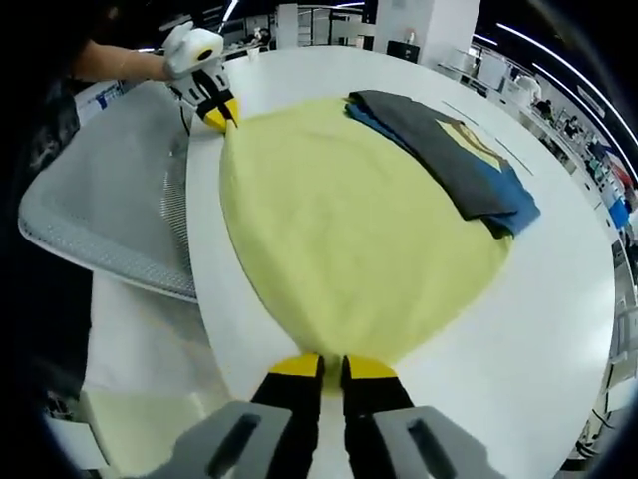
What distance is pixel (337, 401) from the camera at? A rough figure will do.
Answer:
Roughly 10 cm from the viewpoint.
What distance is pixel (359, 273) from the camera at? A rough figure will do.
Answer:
Roughly 14 cm from the viewpoint.
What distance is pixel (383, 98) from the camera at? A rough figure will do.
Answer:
Roughly 28 cm from the viewpoint.
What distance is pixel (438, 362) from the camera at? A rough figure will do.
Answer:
Roughly 12 cm from the viewpoint.
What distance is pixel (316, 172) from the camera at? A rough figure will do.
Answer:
Roughly 19 cm from the viewpoint.
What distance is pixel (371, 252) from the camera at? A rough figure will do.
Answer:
Roughly 15 cm from the viewpoint.
